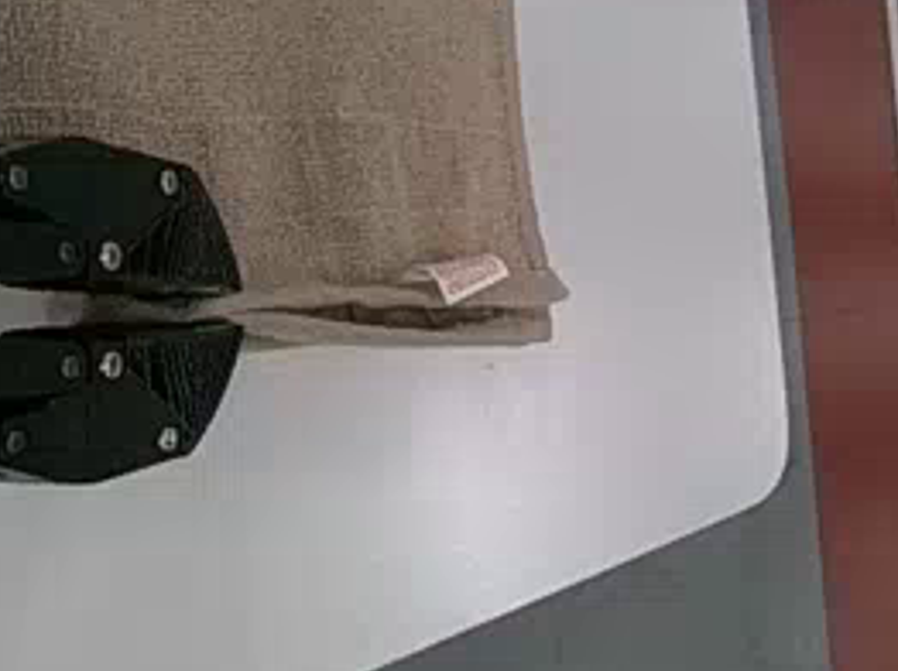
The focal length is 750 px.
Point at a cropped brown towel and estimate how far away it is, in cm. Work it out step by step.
Location: (265, 39)
Edge pixels: (5, 121), (519, 121)
Apparent span = 519 − 5 = 514 px
Actual span ≈ 17.7 cm
Distance from the camera = focal length × actual span ÷ apparent span = 750 × 17.7 ÷ 514 = 25.8 cm
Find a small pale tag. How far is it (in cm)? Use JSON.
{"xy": [467, 275], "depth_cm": 27.2}
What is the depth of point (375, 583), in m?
0.258
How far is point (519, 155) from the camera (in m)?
0.303
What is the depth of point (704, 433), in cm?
38.1
